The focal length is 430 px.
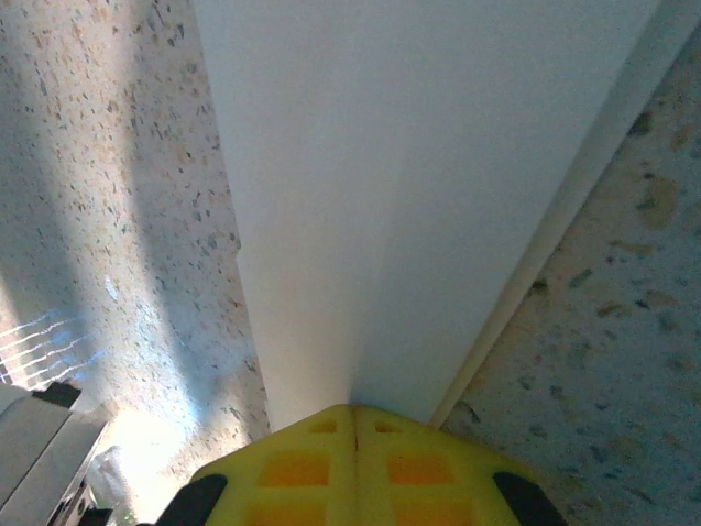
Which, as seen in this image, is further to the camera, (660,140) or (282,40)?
(282,40)

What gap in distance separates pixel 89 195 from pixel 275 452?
11.7 centimetres

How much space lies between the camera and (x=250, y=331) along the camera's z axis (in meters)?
0.109

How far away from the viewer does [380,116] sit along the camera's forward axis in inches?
2.54

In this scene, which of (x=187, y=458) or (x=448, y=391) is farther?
(x=187, y=458)

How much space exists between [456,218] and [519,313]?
0.016m

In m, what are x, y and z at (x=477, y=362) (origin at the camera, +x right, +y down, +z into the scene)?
(0.020, 0.016, 0.068)

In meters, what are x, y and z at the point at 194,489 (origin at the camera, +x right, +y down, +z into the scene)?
(-0.022, 0.032, 0.060)

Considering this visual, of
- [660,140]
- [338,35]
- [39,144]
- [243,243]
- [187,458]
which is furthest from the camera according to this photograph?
[187,458]

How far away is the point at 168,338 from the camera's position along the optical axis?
0.473 ft

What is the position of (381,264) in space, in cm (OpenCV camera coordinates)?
(0.5, 0.0, 7.4)

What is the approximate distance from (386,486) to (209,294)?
0.242 feet

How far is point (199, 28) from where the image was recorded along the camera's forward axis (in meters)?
0.081

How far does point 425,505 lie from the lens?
0.058 m

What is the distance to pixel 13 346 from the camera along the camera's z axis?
0.374 metres

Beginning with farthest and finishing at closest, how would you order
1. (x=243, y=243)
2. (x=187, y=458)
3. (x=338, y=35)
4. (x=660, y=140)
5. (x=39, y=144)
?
(x=187, y=458) → (x=39, y=144) → (x=243, y=243) → (x=338, y=35) → (x=660, y=140)

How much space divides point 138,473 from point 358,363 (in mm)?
229

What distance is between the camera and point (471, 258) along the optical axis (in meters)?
0.063

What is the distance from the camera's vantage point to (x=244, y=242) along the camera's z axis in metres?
0.096

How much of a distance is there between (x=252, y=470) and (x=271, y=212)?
0.047m

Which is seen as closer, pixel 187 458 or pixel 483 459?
pixel 483 459

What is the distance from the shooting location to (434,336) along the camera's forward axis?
0.072 m

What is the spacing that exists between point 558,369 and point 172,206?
0.312ft
